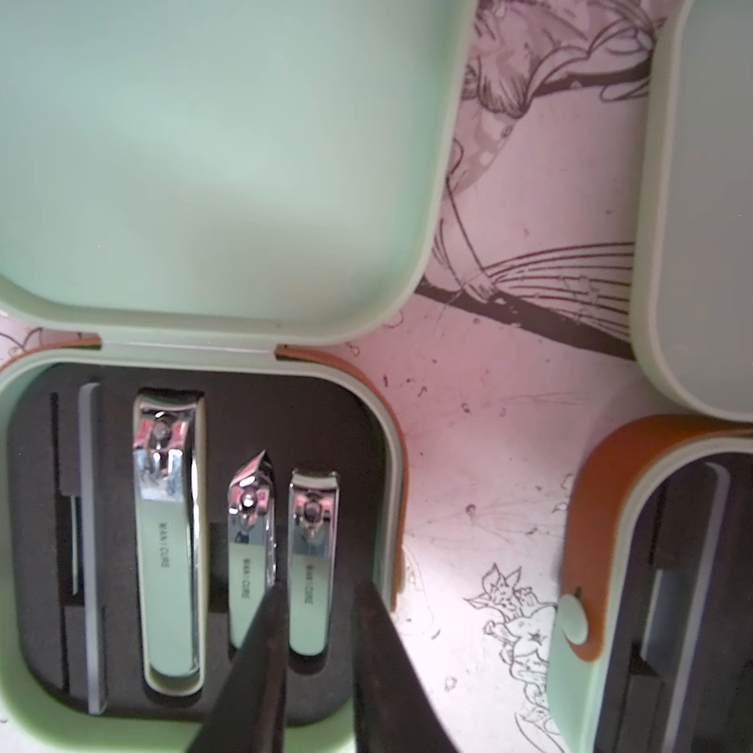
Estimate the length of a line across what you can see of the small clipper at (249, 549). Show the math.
Actual size: about 1.2 cm
Edge pixels: (228, 549), (274, 549)
Apparent size = 274 - 228 = 46 px
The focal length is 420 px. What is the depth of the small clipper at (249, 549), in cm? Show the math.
Distance = focal length * actual size / apparent size = 420 * 1.2 / 46 = 11.0 cm
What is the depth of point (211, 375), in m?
0.11
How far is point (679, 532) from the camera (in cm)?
11.2
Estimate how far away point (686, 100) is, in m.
0.11
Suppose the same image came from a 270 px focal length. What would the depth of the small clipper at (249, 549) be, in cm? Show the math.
Distance = focal length * actual size / apparent size = 270 * 1.2 / 46 = 7.0 cm
